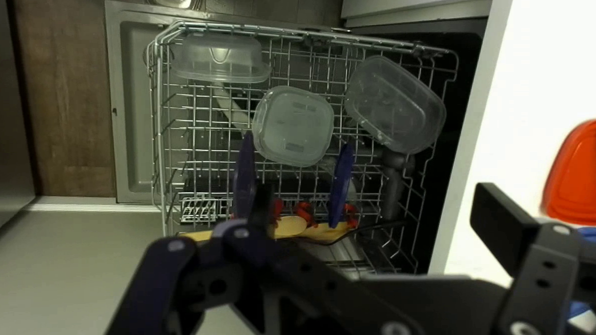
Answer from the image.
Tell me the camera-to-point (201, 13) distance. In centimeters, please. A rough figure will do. 112 cm
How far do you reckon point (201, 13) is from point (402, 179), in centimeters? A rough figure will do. 78 cm
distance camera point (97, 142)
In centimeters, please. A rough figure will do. 124 cm
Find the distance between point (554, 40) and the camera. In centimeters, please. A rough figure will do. 45 cm
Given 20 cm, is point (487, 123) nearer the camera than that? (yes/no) No
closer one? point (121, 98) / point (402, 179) Point (402, 179)
